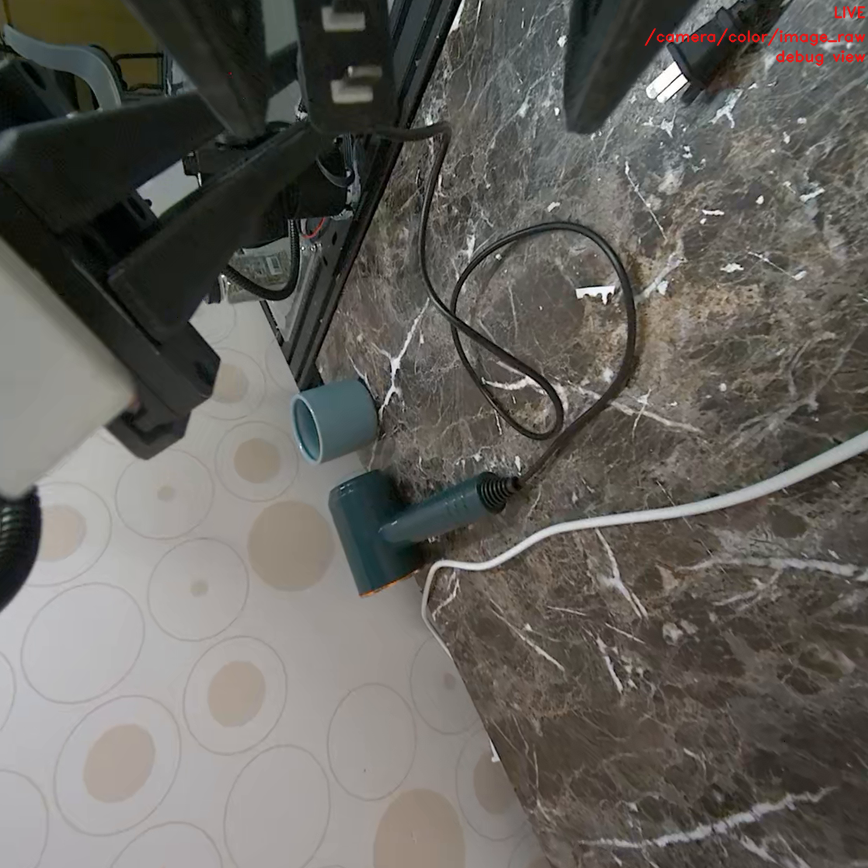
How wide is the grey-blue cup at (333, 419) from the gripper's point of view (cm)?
approximately 9.7cm

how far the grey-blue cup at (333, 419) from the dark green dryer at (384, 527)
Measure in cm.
approximately 11.8cm

